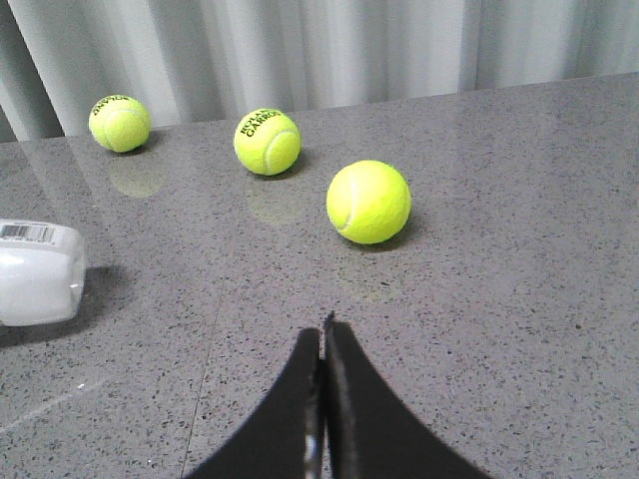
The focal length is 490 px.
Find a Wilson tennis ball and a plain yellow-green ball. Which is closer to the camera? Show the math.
Wilson tennis ball: pixel (118, 119), depth ≈ 56.2 cm
Plain yellow-green ball: pixel (369, 194), depth ≈ 36.7 cm
Comparison: 36.7 < 56.2
Answer: plain yellow-green ball
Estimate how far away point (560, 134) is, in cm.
52.1
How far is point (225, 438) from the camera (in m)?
0.274
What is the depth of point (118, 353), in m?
0.333
